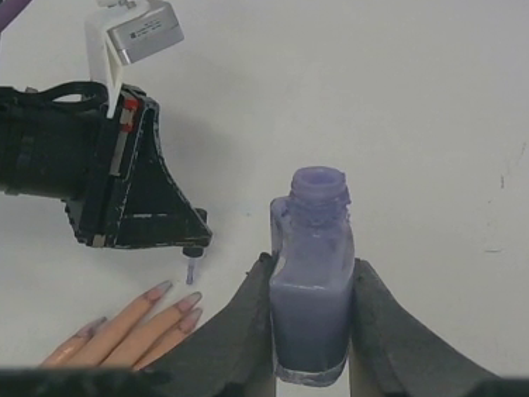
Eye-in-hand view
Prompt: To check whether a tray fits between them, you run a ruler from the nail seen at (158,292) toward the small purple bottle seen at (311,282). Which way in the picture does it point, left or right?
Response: right

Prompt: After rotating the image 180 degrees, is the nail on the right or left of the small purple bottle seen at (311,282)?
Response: right

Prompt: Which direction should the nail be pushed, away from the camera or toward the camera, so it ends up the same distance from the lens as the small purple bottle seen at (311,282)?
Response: toward the camera

